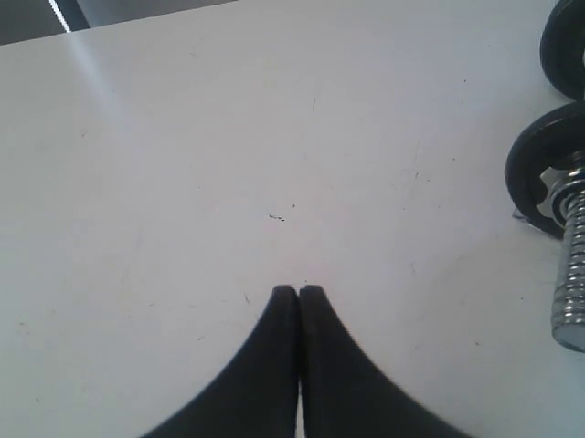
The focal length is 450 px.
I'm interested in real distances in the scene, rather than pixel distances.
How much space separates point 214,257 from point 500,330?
0.17 metres

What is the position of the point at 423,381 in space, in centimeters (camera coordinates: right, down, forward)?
(6.4, 8.9, 21.9)

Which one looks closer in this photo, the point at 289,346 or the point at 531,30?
the point at 289,346

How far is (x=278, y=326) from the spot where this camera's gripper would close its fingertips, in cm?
2.8

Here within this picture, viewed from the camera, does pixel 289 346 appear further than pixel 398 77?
No

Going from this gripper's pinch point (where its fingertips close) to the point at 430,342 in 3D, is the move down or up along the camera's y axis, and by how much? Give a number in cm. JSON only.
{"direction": "down", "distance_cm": 4.3}

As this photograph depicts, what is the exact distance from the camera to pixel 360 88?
16.86 inches

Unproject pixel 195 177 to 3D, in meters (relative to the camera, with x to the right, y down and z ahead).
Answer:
(-0.079, -0.018, 0.370)

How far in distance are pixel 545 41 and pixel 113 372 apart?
375 mm

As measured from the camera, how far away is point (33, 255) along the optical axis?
0.33m

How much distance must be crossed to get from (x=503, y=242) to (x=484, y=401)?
0.10 meters

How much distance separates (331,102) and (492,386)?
0.28 meters

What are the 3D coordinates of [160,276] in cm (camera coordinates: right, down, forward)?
(-8.5, 5.1, 29.5)

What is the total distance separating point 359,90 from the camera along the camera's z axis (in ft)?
1.40

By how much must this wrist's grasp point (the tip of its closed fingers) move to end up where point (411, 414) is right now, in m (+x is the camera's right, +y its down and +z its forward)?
(0.015, -0.001, -0.055)

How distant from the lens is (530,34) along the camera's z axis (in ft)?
1.46

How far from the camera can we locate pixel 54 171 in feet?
1.34

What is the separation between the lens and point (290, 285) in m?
0.27

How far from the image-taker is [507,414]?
204 mm

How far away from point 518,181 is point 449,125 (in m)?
0.12

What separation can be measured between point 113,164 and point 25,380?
19.9cm

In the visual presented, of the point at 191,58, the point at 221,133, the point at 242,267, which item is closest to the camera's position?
the point at 242,267

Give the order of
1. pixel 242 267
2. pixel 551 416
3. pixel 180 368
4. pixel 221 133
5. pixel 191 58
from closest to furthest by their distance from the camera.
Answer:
pixel 551 416 → pixel 180 368 → pixel 242 267 → pixel 221 133 → pixel 191 58

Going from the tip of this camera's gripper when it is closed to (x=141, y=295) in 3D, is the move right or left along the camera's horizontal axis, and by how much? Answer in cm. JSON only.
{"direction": "left", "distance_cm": 9.6}

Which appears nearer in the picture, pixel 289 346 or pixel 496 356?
pixel 289 346

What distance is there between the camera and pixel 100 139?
1.443ft

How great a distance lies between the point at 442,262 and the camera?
269 millimetres
